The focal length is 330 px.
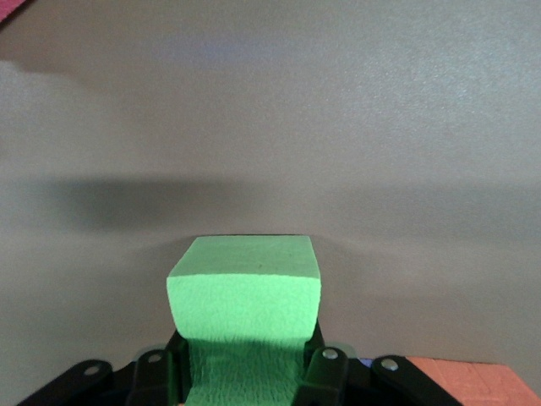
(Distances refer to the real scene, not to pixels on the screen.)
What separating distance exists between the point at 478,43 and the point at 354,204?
0.334ft

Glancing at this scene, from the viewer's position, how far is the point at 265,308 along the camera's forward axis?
4.78 inches

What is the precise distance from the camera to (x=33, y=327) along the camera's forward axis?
20.6 centimetres

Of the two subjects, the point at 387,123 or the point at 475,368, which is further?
the point at 475,368

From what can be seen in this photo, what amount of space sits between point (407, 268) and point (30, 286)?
0.751 feet

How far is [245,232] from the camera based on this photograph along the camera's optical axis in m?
0.19

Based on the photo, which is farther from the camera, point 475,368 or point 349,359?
point 475,368

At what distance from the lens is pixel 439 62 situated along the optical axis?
166 mm

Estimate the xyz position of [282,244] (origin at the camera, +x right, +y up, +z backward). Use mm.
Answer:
(5, -20, -164)

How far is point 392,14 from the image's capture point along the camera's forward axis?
0.535 ft

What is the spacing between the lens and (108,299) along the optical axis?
20.0cm

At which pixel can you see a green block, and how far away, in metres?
(246, 305), 0.121 metres

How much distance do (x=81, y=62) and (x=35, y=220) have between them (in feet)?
0.31

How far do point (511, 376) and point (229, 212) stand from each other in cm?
19.0

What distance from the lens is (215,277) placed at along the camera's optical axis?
0.12 meters

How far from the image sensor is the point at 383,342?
198 mm

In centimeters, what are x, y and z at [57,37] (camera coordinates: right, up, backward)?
(-11.4, 8.8, -17.1)

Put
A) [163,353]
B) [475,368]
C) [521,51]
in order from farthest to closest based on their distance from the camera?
1. [475,368]
2. [521,51]
3. [163,353]
